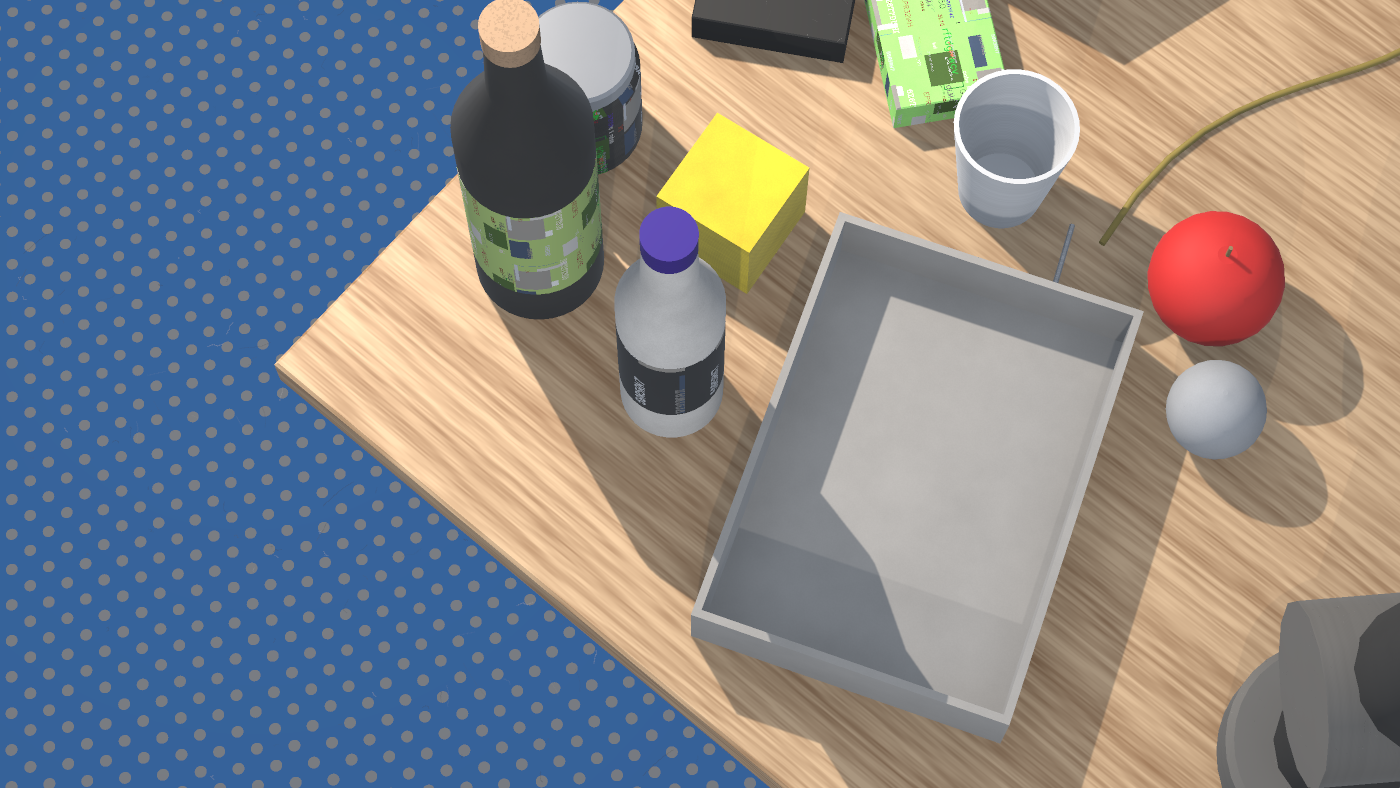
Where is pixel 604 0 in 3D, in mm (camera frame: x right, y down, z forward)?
(-91, -376, 2609)

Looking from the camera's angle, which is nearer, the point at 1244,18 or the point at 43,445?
the point at 1244,18

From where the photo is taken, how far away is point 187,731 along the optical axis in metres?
2.369

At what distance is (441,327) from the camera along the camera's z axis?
63.22 inches

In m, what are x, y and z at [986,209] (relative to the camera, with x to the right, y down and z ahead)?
(0.168, -0.108, 1.599)

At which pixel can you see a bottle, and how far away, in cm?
[670, 329], 143.8 cm

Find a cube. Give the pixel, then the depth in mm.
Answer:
[738,199], 1565 mm

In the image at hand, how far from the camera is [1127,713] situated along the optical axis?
153.0cm

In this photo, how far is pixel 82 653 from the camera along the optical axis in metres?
2.392

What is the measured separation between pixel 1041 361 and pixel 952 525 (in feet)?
0.375

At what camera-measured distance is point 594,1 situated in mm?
2608

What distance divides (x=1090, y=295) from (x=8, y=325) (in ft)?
4.144

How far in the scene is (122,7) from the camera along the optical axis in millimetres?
2604

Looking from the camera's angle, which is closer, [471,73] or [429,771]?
[429,771]

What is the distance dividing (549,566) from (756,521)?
12.1 centimetres

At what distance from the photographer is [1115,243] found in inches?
63.99

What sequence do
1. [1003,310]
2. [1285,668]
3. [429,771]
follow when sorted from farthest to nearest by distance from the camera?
[429,771]
[1003,310]
[1285,668]

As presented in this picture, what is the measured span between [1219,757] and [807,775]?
228mm

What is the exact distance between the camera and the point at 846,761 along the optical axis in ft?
4.986
